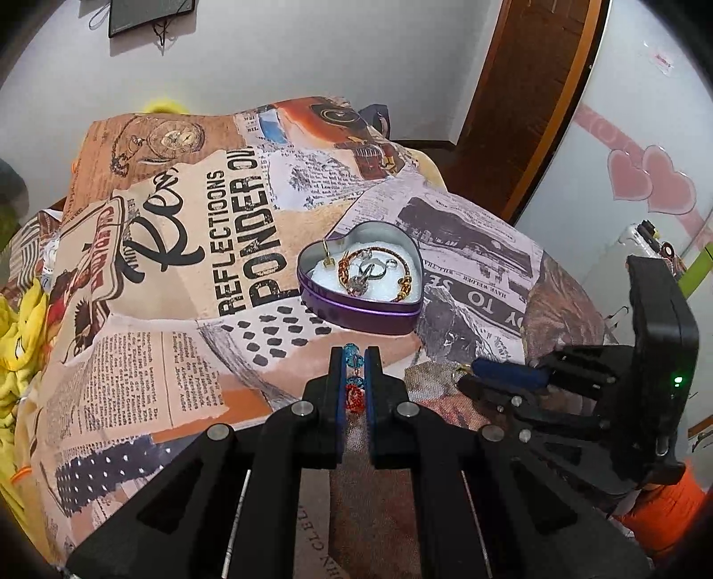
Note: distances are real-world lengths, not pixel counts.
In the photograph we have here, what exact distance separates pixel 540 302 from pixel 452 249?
4.36 inches

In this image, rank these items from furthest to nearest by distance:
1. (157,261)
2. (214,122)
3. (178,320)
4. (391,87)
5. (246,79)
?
1. (391,87)
2. (246,79)
3. (214,122)
4. (157,261)
5. (178,320)

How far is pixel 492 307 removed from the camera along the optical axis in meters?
0.224

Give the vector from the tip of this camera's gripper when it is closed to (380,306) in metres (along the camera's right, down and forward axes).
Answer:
(0.016, -0.022, 0.053)

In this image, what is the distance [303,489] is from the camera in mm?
110

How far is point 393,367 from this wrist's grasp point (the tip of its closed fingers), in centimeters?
6.8

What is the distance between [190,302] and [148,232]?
109mm

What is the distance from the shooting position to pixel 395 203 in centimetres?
31.8

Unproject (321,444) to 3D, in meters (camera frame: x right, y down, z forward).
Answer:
(-0.010, 0.045, 0.069)

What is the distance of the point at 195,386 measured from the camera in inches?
5.35

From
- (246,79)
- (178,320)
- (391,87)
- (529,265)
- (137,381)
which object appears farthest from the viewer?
(391,87)

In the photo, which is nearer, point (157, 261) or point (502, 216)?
point (157, 261)

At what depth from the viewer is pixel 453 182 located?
171.8 centimetres

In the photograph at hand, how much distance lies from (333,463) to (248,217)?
0.268 meters

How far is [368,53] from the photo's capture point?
3.658 feet

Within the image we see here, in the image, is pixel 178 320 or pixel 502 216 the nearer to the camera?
pixel 178 320

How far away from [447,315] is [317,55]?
1.477m

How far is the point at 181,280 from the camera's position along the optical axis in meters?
0.210

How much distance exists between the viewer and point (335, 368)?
10.2cm

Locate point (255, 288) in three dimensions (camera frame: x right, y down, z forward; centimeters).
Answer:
(-8.7, 0.1, 22.3)

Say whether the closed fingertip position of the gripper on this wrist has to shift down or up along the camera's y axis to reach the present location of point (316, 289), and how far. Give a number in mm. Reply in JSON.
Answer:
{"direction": "up", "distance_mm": 33}

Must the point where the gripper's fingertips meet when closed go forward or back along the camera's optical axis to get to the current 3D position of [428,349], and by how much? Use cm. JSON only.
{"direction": "forward", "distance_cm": 6.9}

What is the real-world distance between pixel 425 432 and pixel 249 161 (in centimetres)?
37.4

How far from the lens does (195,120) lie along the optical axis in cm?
45.0

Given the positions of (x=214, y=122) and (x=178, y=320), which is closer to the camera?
(x=178, y=320)

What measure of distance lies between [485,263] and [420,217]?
0.094 meters

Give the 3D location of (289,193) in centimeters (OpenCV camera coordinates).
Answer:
(-7.9, -11.0, 29.9)
